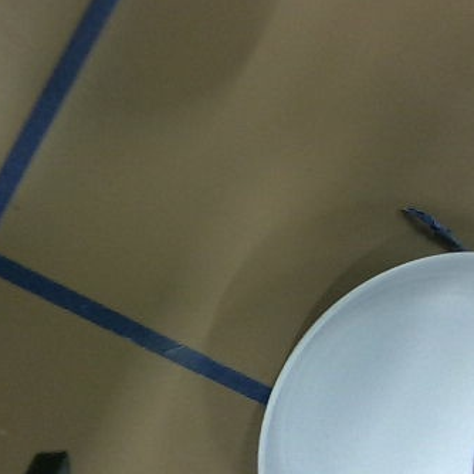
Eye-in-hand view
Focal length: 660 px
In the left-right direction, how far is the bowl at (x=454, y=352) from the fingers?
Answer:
Right 11.1 cm
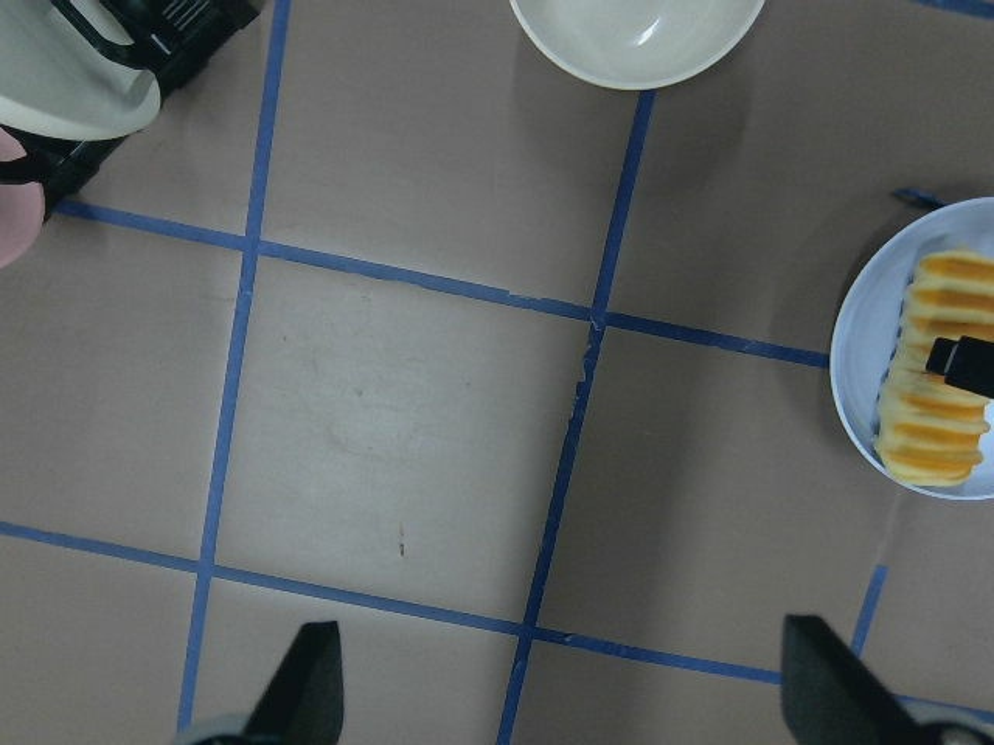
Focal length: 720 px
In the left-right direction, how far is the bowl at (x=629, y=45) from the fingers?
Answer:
Right 6.5 cm
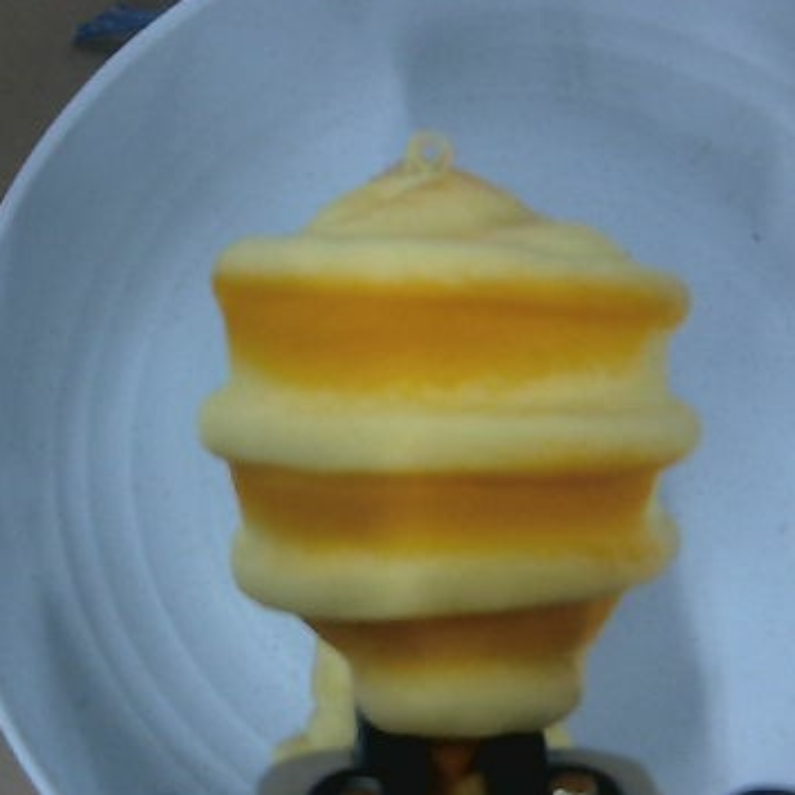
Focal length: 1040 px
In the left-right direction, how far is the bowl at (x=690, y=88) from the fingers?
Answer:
Right 4.5 cm
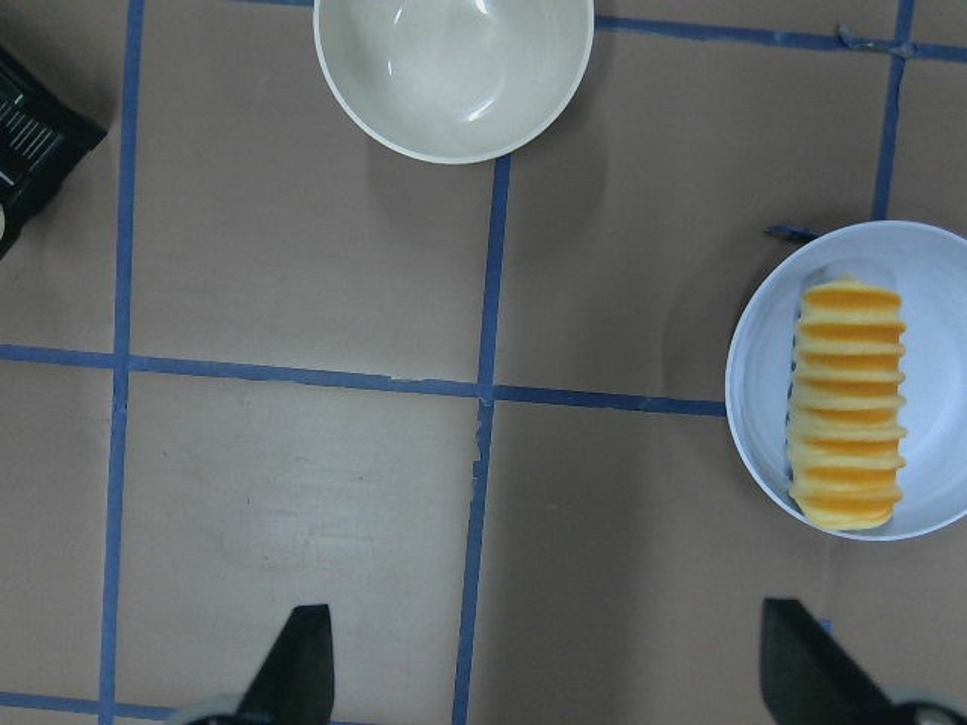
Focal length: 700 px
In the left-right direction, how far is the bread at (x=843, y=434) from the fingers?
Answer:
Right 19.6 cm
